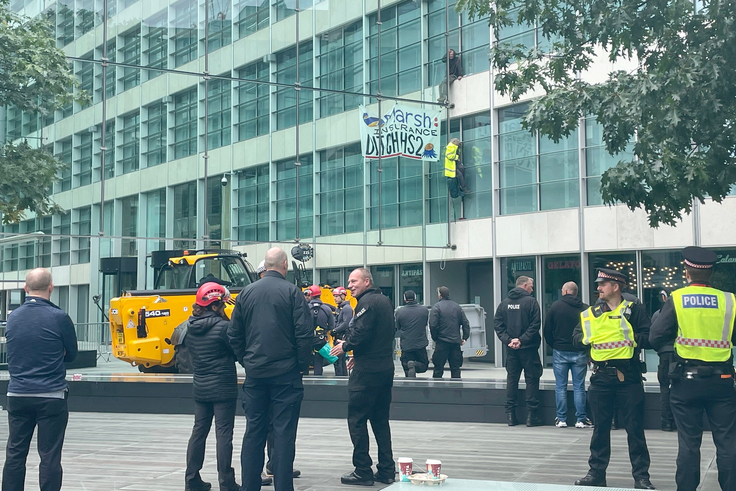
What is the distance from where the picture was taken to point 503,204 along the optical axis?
22016mm

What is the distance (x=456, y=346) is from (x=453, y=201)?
26.7 ft

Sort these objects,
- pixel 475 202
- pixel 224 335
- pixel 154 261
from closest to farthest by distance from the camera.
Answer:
pixel 224 335
pixel 154 261
pixel 475 202

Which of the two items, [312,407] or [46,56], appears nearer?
[312,407]

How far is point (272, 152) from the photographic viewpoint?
23141 millimetres

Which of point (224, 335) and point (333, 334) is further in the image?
point (333, 334)

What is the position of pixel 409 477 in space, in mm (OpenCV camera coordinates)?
(225, 1264, 4617)

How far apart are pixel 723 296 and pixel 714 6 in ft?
10.2

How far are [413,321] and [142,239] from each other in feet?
27.2

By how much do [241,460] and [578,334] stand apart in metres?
3.34

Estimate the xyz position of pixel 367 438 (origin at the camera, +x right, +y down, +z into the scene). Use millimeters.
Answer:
(-8, 1822, 8023)

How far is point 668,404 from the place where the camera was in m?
10.7

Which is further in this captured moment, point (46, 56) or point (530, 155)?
point (530, 155)

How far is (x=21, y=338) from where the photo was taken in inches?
264

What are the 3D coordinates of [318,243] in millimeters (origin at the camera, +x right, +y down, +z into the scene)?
(-1363, -54, 23422)

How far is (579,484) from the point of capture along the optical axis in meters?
7.69

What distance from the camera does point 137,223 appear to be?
2092cm

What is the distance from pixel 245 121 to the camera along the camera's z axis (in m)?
22.5

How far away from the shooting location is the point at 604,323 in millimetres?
7613

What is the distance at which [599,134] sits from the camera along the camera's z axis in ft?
64.8

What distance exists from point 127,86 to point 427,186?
27.7 ft

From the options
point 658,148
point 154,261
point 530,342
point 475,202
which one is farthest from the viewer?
point 475,202

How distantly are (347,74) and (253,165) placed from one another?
12.6 feet
